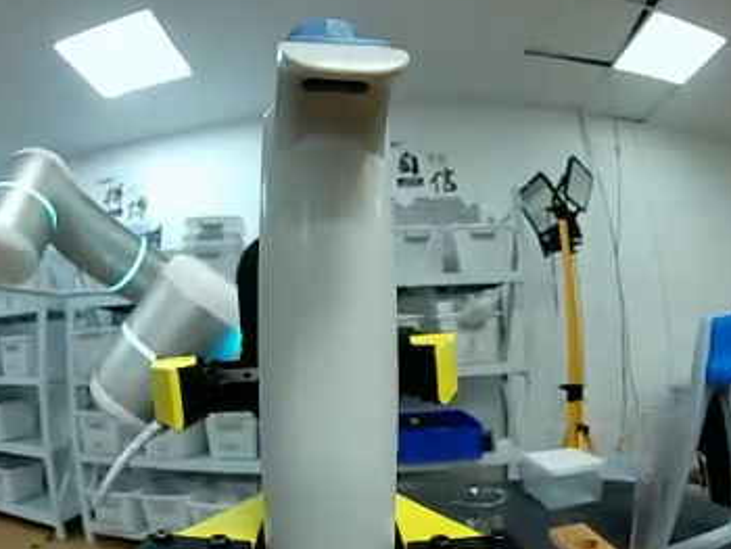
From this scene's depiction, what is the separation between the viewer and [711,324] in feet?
1.186

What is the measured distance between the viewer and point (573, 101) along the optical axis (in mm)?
2634

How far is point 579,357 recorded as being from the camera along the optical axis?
6.061 ft

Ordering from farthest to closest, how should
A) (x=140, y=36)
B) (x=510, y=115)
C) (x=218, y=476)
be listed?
(x=510, y=115), (x=218, y=476), (x=140, y=36)

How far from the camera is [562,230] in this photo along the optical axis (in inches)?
73.88

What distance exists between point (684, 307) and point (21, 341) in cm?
421.2

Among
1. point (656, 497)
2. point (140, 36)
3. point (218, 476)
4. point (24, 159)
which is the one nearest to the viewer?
point (656, 497)

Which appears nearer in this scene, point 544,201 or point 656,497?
point 656,497

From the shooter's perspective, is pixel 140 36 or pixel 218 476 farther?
pixel 218 476

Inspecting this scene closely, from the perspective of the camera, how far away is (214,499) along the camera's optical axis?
71.89 inches

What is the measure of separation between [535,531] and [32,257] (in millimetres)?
767

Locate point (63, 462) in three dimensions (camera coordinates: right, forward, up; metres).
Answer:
(-1.810, 2.010, -1.070)

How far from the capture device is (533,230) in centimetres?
254.4

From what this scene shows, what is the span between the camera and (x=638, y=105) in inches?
100.83

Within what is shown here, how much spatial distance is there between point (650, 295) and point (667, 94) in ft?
4.634

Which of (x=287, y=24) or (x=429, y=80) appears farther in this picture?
(x=429, y=80)

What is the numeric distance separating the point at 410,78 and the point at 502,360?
1727 millimetres

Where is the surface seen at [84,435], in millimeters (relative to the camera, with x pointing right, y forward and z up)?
(-1482, 1869, -805)

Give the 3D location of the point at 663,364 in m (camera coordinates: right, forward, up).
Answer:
(1.982, 2.393, -0.507)

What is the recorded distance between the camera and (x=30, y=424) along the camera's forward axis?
2210mm

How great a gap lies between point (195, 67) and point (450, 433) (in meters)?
2.307

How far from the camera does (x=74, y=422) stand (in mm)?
1882

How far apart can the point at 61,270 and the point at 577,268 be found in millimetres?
3110
